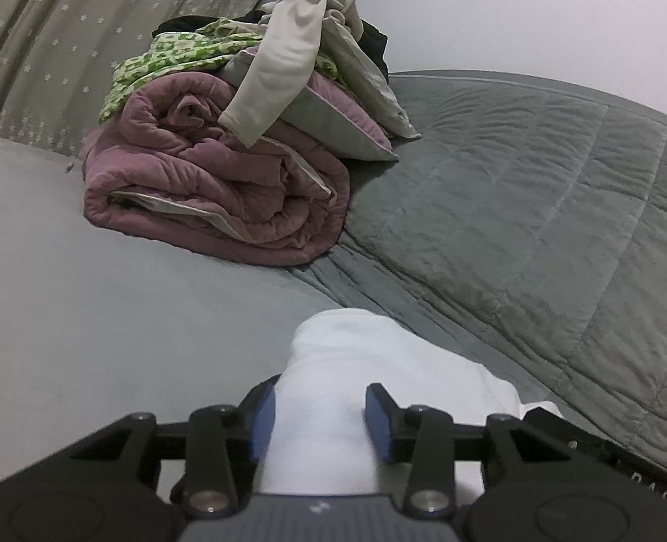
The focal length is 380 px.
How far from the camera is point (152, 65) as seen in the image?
0.562 meters

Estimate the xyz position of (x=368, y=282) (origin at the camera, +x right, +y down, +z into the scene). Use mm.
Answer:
(65, 21, 689)

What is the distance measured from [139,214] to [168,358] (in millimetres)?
353

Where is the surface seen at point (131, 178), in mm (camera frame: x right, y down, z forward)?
(-306, -147, 506)

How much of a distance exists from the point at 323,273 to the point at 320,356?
0.571 m

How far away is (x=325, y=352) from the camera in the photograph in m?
0.186

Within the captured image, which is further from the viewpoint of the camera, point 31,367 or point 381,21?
point 381,21

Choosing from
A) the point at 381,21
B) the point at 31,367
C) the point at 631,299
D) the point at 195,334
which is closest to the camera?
the point at 31,367

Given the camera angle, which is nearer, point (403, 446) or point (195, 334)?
point (403, 446)

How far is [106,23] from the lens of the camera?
4.485 feet

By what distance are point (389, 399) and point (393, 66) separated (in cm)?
120.2

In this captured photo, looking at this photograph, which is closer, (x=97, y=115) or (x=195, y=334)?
(x=195, y=334)

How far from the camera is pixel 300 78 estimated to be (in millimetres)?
572

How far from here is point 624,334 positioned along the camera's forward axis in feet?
1.248

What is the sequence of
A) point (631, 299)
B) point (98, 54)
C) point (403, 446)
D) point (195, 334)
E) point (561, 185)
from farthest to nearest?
point (98, 54) → point (561, 185) → point (631, 299) → point (195, 334) → point (403, 446)

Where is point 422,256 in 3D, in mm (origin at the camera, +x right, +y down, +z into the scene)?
(153, -26, 639)

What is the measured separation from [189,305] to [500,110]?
0.721 meters

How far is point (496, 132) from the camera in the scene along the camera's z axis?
0.691 metres

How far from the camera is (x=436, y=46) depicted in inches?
38.26

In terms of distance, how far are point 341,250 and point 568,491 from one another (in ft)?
2.408

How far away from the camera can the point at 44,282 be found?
265 millimetres

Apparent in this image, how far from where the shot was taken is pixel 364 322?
23.2 cm

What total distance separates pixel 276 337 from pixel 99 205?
350 millimetres
